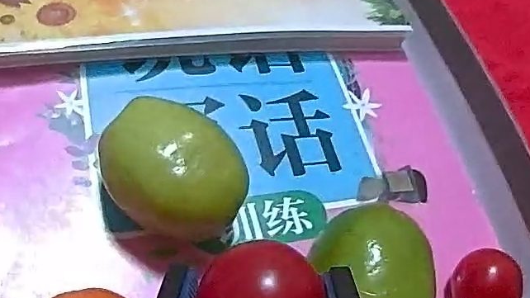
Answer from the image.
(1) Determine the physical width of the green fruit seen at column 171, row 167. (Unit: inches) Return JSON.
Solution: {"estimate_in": 1.9}
